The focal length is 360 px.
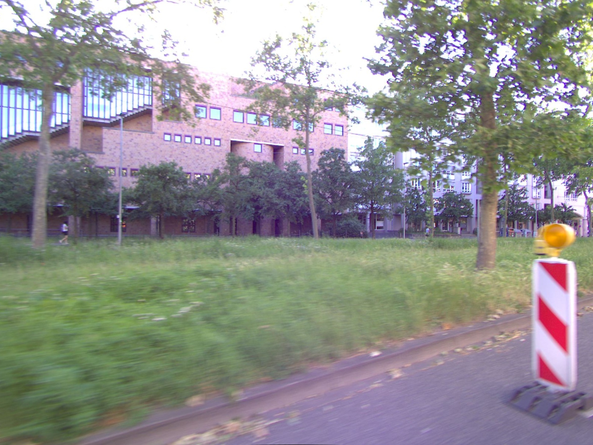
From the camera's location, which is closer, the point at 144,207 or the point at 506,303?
the point at 506,303

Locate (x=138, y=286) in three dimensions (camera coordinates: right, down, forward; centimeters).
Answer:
(-228, 88, 524)

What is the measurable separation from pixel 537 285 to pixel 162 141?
4567cm

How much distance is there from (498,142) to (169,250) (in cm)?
1047

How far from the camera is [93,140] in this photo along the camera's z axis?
44.2m

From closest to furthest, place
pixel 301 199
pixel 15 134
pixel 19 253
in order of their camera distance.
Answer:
pixel 19 253, pixel 301 199, pixel 15 134

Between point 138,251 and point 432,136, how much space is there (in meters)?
10.6

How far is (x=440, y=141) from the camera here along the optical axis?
25.9 ft

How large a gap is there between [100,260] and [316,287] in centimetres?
839

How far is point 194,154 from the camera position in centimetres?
4542

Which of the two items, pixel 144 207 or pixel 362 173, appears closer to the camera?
pixel 144 207

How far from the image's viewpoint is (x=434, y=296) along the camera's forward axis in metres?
5.19

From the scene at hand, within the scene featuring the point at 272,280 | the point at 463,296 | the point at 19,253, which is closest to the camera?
the point at 463,296

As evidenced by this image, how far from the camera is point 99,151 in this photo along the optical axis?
41.2 meters

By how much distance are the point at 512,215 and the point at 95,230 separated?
209ft

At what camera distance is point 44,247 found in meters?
11.7

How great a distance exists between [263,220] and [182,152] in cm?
1318

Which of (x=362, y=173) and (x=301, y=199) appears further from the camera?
(x=362, y=173)

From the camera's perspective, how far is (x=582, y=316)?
608cm

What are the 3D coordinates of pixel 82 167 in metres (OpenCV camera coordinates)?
(-13.82, -3.43, 23.56)

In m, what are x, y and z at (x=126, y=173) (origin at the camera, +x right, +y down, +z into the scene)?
(-19.70, -5.42, 42.35)

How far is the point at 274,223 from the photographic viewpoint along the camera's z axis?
174ft

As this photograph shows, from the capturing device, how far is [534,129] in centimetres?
664
